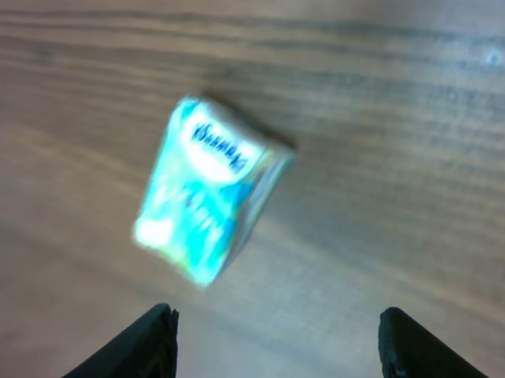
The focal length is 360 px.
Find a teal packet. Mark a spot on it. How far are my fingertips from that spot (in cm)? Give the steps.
Where the fingertips would meet: pixel (286, 324), depth ~ 9.5 cm
Teal packet: pixel (220, 165), depth ~ 14.8 cm
Forward = object depth - fingertip depth = 14.8 - 9.5 = 5.3 cm
Right of the fingertips ~ -2.8 cm
Down from the fingertips ~ -4.7 cm
Total distance = sqrt(forward**2 + right**2 + down**2) = sqrt(5.3**2 + (-2.8)**2 + (-4.7)**2) = 7.6 cm
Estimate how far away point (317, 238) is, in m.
0.182
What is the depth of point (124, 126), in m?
0.189
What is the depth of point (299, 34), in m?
0.154
